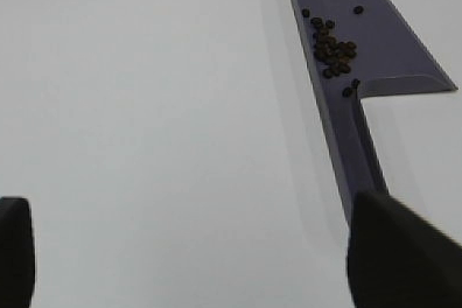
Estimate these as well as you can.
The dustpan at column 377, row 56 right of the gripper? Yes
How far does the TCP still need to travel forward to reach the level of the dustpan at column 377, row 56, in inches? 15.0 inches
